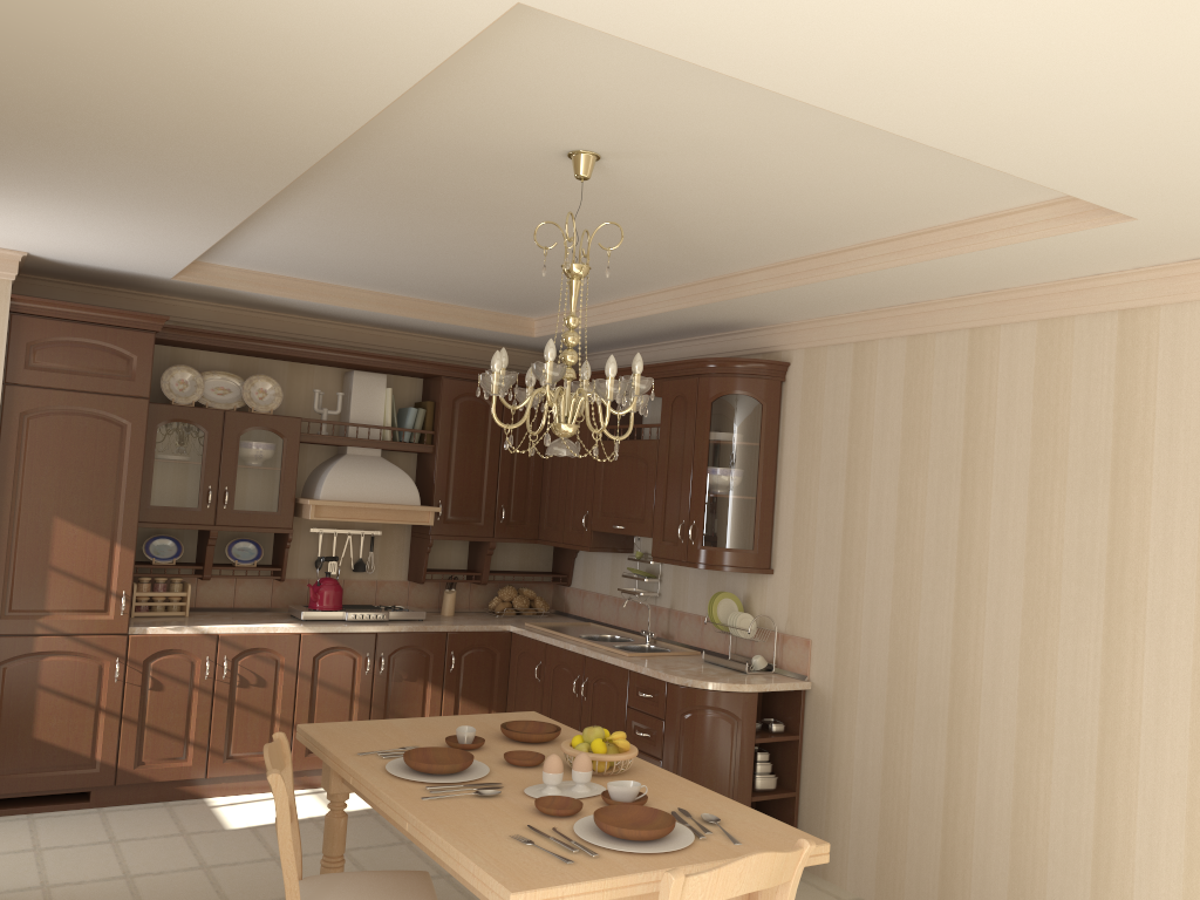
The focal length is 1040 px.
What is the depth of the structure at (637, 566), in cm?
583.4
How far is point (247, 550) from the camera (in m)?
5.570
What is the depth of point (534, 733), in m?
3.453
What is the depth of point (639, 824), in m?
2.539
